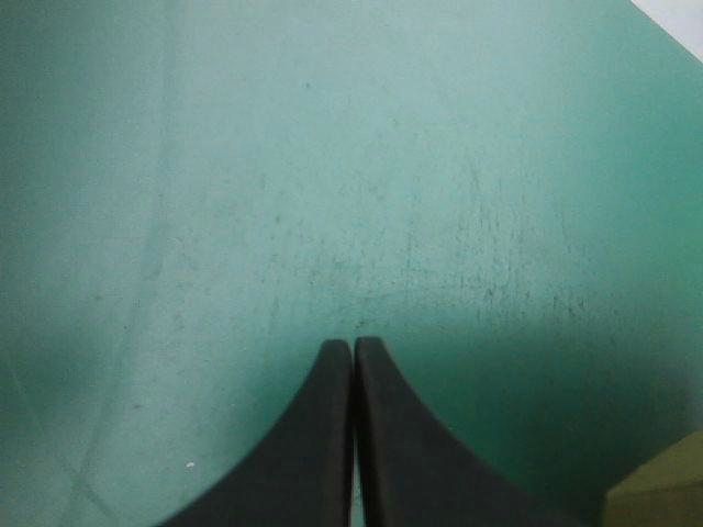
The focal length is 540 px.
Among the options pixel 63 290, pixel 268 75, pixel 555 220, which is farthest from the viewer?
pixel 555 220

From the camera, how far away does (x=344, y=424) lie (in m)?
0.086

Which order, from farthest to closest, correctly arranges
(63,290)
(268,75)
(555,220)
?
(555,220)
(268,75)
(63,290)

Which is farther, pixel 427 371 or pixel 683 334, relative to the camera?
pixel 683 334

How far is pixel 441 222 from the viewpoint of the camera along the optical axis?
1.207 feet

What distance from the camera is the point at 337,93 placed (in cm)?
33.2

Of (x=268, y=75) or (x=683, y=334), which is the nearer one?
(x=268, y=75)

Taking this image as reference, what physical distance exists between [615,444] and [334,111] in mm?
354

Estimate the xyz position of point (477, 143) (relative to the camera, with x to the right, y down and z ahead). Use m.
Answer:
(0.095, -0.069, 0.400)

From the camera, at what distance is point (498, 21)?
432 mm

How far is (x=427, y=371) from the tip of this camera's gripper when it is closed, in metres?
0.235

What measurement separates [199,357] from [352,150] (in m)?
0.151

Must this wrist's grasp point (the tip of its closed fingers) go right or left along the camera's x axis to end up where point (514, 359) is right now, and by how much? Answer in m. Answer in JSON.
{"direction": "right", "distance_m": 0.118}

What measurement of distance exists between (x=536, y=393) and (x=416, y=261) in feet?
0.468

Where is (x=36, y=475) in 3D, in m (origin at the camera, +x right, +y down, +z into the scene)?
(-0.125, 0.096, 0.220)

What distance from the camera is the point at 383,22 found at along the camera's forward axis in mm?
362

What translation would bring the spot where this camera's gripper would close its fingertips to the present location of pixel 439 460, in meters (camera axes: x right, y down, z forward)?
(0.011, -0.002, -0.048)

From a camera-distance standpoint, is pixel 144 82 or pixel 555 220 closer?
pixel 144 82

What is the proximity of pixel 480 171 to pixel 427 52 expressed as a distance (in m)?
0.093

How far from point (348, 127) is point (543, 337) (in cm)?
21.9

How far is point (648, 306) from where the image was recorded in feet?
1.629

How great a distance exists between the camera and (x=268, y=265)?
0.954ft

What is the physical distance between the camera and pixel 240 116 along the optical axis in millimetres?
292

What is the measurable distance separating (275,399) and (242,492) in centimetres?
22.6

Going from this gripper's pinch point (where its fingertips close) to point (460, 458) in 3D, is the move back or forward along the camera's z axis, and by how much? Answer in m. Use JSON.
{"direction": "back", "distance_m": 0.047}

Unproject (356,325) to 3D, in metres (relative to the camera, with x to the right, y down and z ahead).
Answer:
(0.005, 0.052, 0.318)

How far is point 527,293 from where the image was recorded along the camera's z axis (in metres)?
0.409
